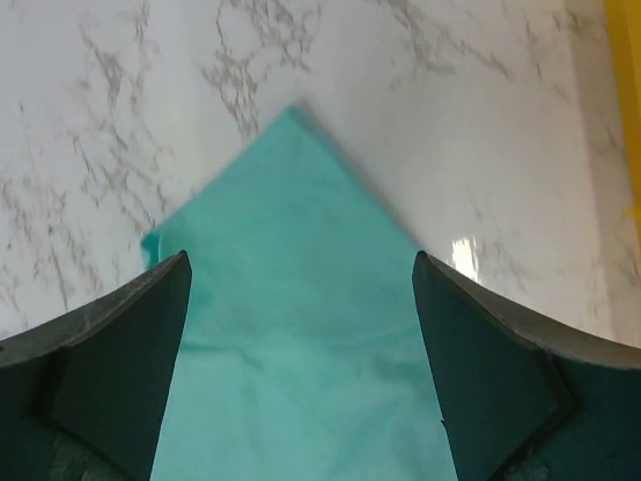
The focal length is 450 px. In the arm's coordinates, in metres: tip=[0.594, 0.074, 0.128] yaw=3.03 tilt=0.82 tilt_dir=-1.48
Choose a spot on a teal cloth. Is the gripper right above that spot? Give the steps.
Teal cloth: at (303, 382)
Going straight down, the gripper lands at: (343, 229)
Offset right in the image: about -0.024 m
Offset up in the image: about -0.094 m
Image right, in the arm's axes = (cos(yaw), sin(yaw)) = (cos(3.03), sin(3.03)) = (-0.994, 0.111)
Image up, in the arm's axes = (-sin(yaw), cos(yaw)) = (-0.111, -0.994)
Move = offset right * image right + offset up * image up = -0.024 * (-0.994, 0.111) + (-0.094) * (-0.111, -0.994) = (0.034, 0.091) m
Goal = tip + move = (0.594, 0.074) + (0.034, 0.091) = (0.628, 0.165) m
Length of the move = sqrt(0.034^2 + 0.091^2) = 0.097 m
Lined up (within 0.02 m)? 0.097 >= 0.02, so no
